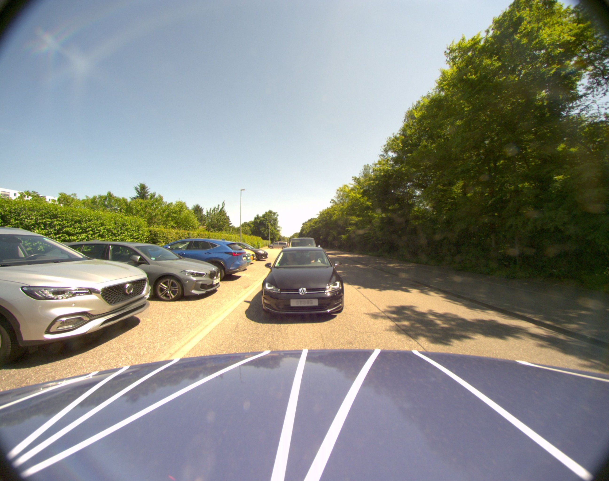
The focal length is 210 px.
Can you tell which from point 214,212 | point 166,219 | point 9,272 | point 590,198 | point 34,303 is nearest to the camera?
point 34,303

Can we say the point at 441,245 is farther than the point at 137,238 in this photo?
Yes

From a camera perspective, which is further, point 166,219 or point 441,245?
point 441,245

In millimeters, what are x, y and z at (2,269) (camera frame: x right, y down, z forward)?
(-5293, 455, 3731)

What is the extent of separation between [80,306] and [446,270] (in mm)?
15542

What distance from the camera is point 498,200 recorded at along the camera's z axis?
9.11 metres

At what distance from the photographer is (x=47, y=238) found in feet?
23.1

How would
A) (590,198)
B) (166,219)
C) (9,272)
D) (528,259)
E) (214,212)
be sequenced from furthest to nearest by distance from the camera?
(214,212)
(166,219)
(528,259)
(590,198)
(9,272)

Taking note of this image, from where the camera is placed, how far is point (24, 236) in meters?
6.41

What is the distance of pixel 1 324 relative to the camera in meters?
2.31

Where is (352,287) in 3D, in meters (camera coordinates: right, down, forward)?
(1.77, 1.69, 8.07)

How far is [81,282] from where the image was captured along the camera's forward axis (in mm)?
3079

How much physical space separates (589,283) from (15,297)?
13.3 meters

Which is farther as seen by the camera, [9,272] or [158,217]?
[158,217]

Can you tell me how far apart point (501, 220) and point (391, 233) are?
11656 millimetres

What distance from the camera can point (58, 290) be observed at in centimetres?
270

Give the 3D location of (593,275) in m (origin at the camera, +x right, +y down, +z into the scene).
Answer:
(10.75, 1.23, 8.00)

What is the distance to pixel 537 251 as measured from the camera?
33.4 feet

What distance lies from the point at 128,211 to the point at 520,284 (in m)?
21.2

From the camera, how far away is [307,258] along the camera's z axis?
5955mm

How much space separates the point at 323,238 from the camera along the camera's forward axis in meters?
68.7

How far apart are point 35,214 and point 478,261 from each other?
20168mm

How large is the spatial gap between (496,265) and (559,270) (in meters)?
3.21
